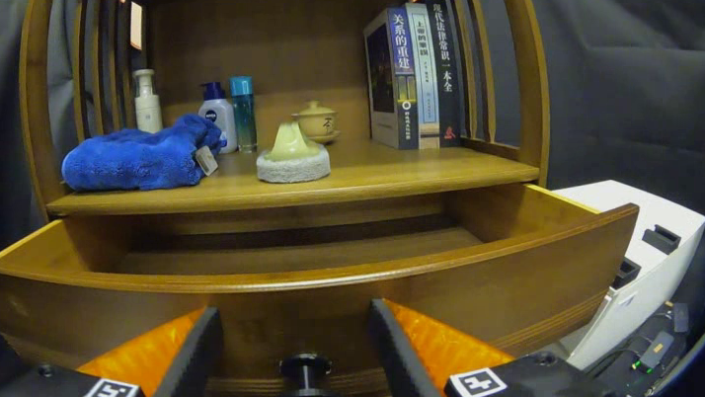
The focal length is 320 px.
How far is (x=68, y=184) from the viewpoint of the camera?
260 millimetres

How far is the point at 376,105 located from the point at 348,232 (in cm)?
26.1

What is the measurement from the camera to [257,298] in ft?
0.45

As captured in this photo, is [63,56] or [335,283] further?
[63,56]

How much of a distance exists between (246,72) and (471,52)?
1.339 feet

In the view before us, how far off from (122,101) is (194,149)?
0.26 meters

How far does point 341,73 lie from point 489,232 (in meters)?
0.42

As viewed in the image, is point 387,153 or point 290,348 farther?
point 387,153

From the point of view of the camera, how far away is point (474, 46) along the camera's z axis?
407 mm

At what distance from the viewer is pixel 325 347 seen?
150 mm

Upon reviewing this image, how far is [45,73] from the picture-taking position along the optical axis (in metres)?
0.21

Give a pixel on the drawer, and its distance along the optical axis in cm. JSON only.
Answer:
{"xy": [293, 288], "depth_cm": 14.0}

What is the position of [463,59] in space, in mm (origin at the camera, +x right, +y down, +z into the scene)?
(175, -230, 422)

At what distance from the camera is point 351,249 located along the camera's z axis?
43.7 centimetres

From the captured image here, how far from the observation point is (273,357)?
5.77 inches

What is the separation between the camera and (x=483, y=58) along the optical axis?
371 mm

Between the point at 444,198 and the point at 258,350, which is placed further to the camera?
the point at 444,198

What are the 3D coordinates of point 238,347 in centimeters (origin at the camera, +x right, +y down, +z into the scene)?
(-5.4, 8.9, 14.2)

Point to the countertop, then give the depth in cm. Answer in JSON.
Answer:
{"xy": [343, 184], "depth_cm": 29.9}
